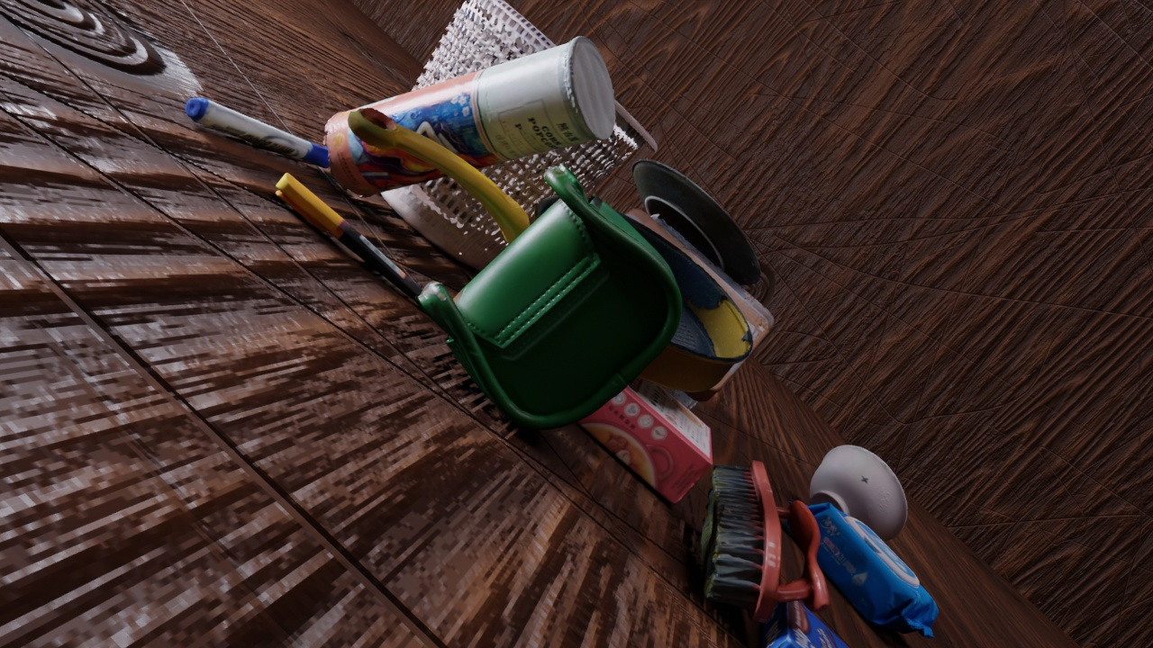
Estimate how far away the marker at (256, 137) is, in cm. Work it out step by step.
Opposite edges: (185, 104), (329, 163)
Real span across the view: about 10.9 cm
Span in the image = sqrt((329 - 185)^2 + (163 - 104)^2) = 156 px
Focal length: about 830 px
Depth = focal length * real span / span in the image = 830 * 10.9 / 156 = 58.0 cm
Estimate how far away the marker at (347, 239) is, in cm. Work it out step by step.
Opposite edges: (278, 181), (418, 296)
Real span across the view: about 11.5 cm
Span in the image = sqrt((418 - 278)^2 + (296 - 181)^2) = 181 px
Depth = focal length * real span / span in the image = 830 * 11.5 / 181 = 52.7 cm
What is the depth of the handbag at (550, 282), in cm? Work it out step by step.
Opposite edges: (475, 384), (636, 231)
Real span across the view: about 13.0 cm
Span in the image = sqrt((636 - 475)^2 + (384 - 231)^2) = 222 px
Depth = focal length * real span / span in the image = 830 * 13.0 / 222 = 48.6 cm
